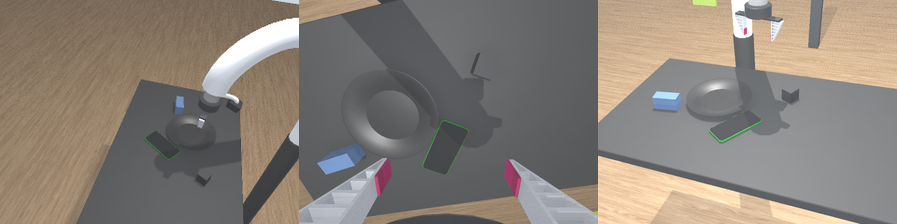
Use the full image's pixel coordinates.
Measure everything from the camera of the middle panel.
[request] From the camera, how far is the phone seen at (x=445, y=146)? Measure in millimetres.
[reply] The camera is 350 millimetres from the phone seen at (x=445, y=146).
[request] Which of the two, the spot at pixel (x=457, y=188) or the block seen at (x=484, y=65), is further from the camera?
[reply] Looks like the spot at pixel (x=457, y=188).
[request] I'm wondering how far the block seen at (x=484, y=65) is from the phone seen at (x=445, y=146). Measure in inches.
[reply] ~8.2 inches
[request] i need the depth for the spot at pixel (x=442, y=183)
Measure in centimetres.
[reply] 39.8 centimetres from the camera.
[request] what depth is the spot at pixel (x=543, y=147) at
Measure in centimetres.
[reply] It's roughly 35.9 centimetres from the lens.
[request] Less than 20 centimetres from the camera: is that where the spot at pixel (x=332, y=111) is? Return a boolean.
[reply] false
